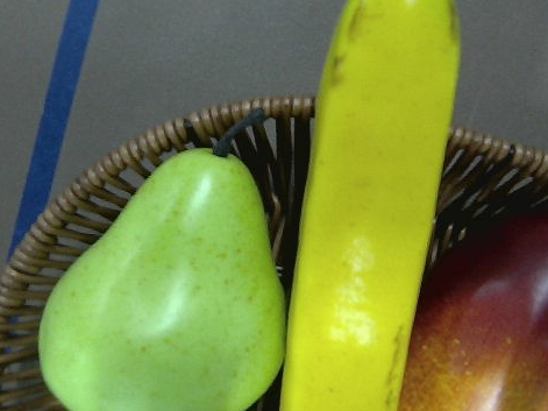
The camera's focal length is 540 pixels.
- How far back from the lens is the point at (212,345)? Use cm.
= 15.2
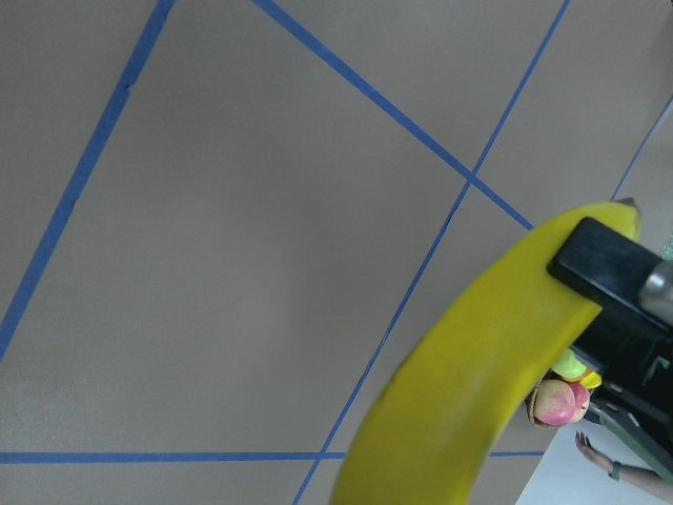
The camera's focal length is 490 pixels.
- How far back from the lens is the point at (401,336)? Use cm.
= 63.0
